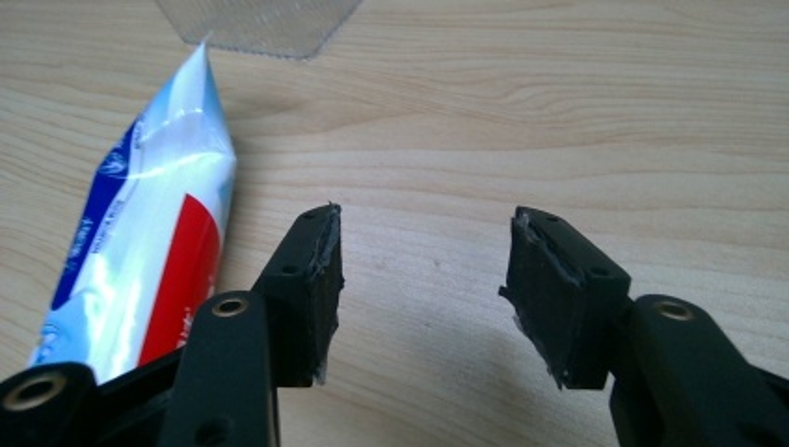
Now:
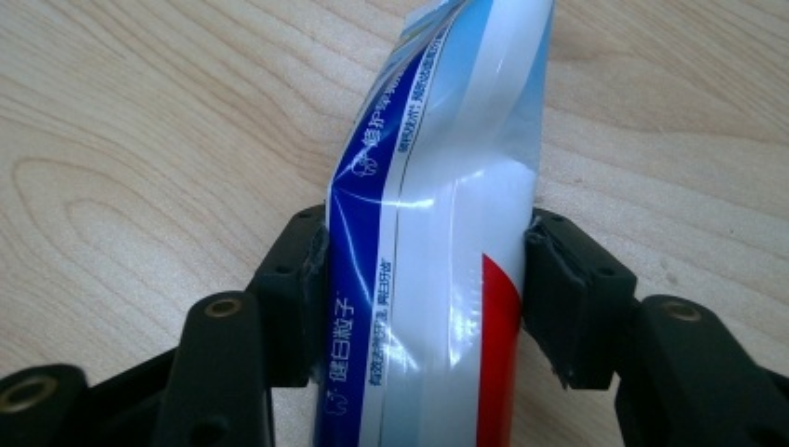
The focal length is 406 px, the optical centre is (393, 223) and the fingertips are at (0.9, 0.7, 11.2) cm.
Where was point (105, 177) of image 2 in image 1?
out of view
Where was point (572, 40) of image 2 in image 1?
[281, 102]
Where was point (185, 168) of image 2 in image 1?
[45, 228]
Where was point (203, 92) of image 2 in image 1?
[65, 186]
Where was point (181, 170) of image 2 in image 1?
[42, 229]
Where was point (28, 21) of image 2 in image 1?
out of view
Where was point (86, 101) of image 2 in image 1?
out of view
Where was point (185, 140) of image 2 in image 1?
[48, 213]
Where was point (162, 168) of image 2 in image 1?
[30, 231]
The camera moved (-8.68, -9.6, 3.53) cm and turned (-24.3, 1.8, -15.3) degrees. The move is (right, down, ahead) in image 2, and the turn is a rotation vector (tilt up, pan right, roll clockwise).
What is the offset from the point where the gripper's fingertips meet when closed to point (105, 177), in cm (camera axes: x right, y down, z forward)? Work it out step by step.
Match in image 1: out of view, so can't triangulate
Estimated depth ≈ 11.8 cm
Right of the camera = (x - centre x) * depth / focal length = (105 - 393) * 11.8 / 406 = -8.4 cm
Down from the camera = (y - centre y) * depth / focal length = (177 - 223) * 11.8 / 406 = -1.3 cm
From the fingertips = (right, down, depth) - fingertips = (-8.4, -1.3, 11.8) - (0.9, 0.7, 11.2) = (-9.3, -2.0, 0.6) cm
Between the fingers? no
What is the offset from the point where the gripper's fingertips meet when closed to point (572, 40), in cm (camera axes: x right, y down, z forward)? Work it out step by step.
Match in image 1: (281, 102)
Lens distortion: small
Corrected for the turn = (281, 102) rotated by (24.3, -1.8, 15.3) degrees = (307, -169)
Parallax in x = 307 - 572 = -265 px
Pixels from centre = 307 - 393 = -86 px
Depth = (focal length * move right - pixels from centre * move ahead) / parallax = (406 * (-8.68) - (-86) * 3.53) / (-265) = (-3524.08 - (-303.58)) / (-265) = -3220.5 / (-265) = 12.2 cm
Right of the camera = (x - centre x) * depth / focal length = (572 - 393) * 12.2 / 406 = 5.4 cm
Down from the camera = (y - centre y) * depth / focal length = (40 - 223) * 12.2 / 406 = -5.5 cm
From the fingertips = (right, down, depth) - fingertips = (5.4, -5.5, 12.2) - (0.9, 0.7, 11.2) = (4.5, -6.2, 1.0) cm
Between the fingers? no
